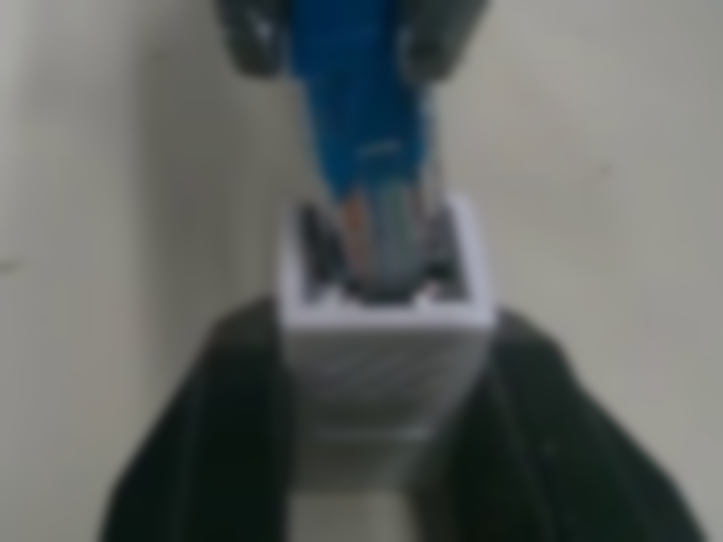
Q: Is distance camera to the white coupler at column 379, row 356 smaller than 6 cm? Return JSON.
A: {"estimate": false}
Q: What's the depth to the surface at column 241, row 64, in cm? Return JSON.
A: {"estimate_cm": 6.5}
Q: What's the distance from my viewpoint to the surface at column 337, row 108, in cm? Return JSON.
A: {"estimate_cm": 6.9}
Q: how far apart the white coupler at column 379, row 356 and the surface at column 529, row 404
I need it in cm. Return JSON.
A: {"estimate_cm": 1.5}
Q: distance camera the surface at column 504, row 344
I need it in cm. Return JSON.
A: {"estimate_cm": 8.0}
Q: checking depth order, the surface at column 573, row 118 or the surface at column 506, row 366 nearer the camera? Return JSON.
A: {"estimate": "surface at column 506, row 366"}
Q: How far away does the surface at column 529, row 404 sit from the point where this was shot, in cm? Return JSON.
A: {"estimate_cm": 7.1}
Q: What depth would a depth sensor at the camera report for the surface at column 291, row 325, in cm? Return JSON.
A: {"estimate_cm": 7.3}
